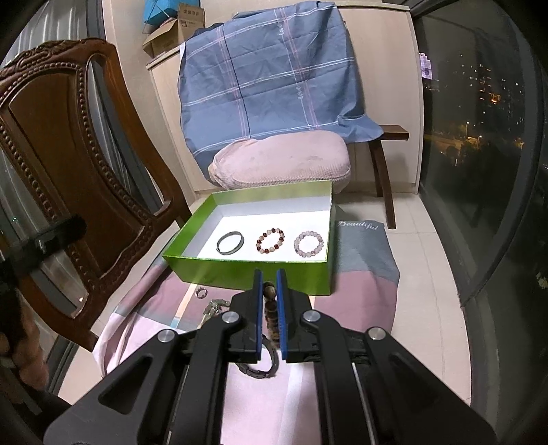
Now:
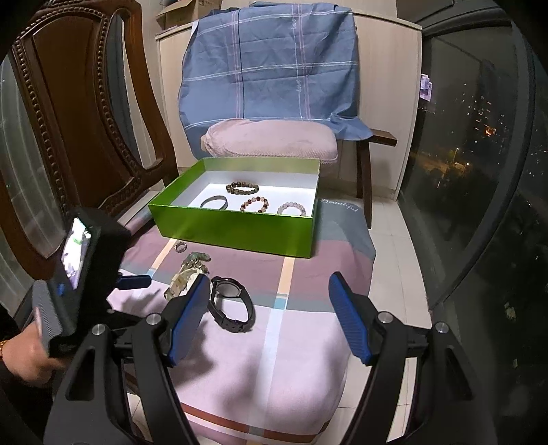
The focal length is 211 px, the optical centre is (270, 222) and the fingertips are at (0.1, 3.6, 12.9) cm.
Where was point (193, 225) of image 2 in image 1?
[209, 271]
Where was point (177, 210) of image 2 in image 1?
[190, 260]
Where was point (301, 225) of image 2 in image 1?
[318, 268]
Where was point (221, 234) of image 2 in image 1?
[239, 278]
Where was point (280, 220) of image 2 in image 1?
[294, 266]
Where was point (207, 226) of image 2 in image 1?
[223, 272]
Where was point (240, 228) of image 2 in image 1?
[257, 273]
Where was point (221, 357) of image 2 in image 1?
[248, 401]
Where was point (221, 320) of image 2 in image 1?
[245, 370]
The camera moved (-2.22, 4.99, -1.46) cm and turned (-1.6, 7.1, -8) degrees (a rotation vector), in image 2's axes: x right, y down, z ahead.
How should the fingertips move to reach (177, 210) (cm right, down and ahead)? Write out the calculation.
Match in image 1: (190, 260)
Lens distortion: too large to triangulate
Depth ≈ 30.4 cm
Right of the camera ≈ -14.4 cm
Down from the camera ≈ -2.0 cm
From the fingertips = (right, down, depth) − fingertips = (-14.4, -2.0, 30.4) − (0.1, 3.6, 12.9) = (-14.5, -5.6, 17.5) cm
Between the fingers? no
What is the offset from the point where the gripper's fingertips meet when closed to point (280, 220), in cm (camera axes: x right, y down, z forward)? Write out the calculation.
Match in image 1: (294, 266)
Lens distortion: small
Without the rotation = (294, 266) rotated by (1.6, -7.1, 8) degrees = (262, 261)
Shift in y = 261 − 220 = 41 px
Pixels from centre = 261 − 222 = 39 px
Depth = (focal length × move down − pixels from centre × move ahead) / shift = (211 × 4.99 − 39 × (-1.46)) / 41 = (1052.89 − (-56.94)) / 41 = 1109.83 / 41 = 27.1 cm
Right of the camera = (x − centre x) × depth / focal length = (280 − 270) × 27.1 / 211 = 1.3 cm
Down from the camera = (y − centre y) × depth / focal length = (220 − 222) × 27.1 / 211 = -0.3 cm
From the fingertips = (right, down, depth) − fingertips = (1.3, -0.3, 27.1) − (0.1, 3.6, 12.9) = (1.2, -3.9, 14.2) cm
Between the fingers? no
